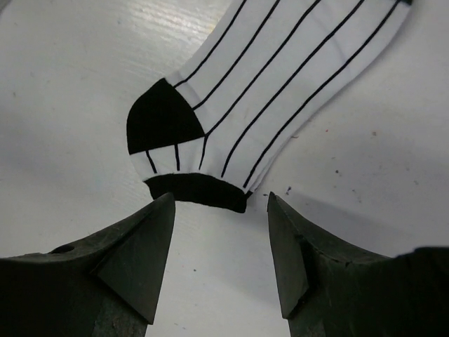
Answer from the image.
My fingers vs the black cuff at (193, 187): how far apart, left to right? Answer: left 1.9 centimeters
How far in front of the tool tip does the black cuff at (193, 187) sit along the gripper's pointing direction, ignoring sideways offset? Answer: about 2.8 centimeters
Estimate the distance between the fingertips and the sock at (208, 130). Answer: about 5.5 centimeters
